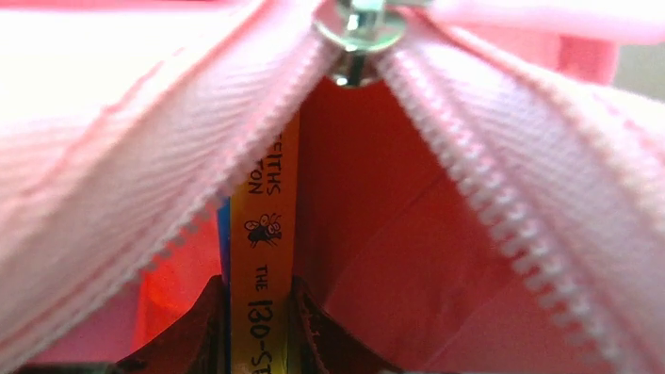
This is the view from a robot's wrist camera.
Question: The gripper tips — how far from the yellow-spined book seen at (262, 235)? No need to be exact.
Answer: 4 centimetres.

